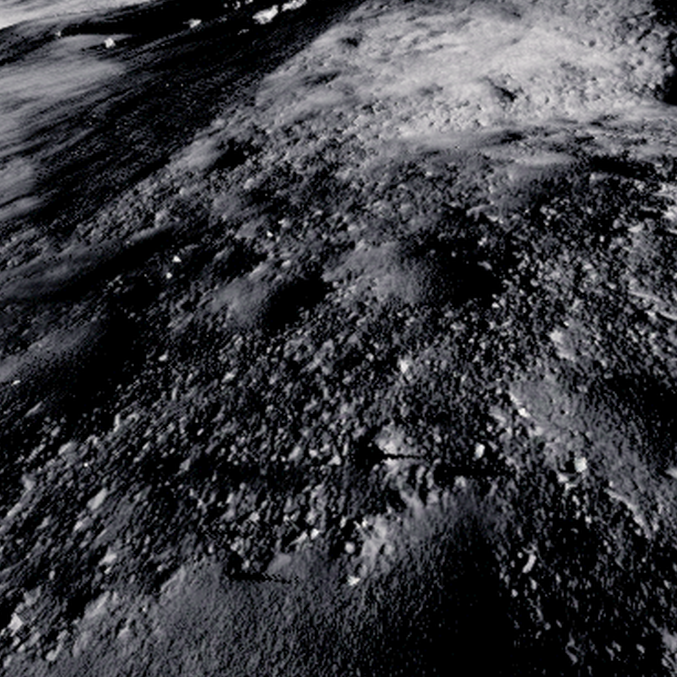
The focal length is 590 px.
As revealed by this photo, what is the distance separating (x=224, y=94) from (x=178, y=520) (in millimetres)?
8607

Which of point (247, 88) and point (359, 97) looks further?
point (247, 88)

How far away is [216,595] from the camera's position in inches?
78.6

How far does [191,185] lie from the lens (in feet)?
20.1

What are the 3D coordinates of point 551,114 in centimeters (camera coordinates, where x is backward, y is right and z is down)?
(-758, 281, -299)

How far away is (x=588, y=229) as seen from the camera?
373 centimetres

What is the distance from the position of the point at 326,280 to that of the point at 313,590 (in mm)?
2155

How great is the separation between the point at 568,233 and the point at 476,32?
31.7 ft

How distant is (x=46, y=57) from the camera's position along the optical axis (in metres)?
25.7

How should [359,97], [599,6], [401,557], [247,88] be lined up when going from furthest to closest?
[599,6] > [247,88] > [359,97] > [401,557]

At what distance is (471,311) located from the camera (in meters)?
3.15

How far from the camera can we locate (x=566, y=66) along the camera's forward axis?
9.45m

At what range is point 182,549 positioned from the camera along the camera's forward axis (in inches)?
85.6

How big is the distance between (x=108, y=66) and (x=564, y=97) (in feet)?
54.4

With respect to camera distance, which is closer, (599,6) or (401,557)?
(401,557)

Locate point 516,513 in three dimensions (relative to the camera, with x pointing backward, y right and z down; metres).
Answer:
(-2.06, 0.59, 0.57)

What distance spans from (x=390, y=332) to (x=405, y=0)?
1453 centimetres

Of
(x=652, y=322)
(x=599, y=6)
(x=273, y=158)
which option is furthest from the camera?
(x=599, y=6)

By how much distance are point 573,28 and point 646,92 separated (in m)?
3.67

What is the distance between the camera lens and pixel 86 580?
7.00ft

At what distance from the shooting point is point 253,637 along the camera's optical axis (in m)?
1.86

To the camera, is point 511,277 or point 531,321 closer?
point 531,321

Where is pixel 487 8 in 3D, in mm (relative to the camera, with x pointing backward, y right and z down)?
(-13073, 3490, -7771)
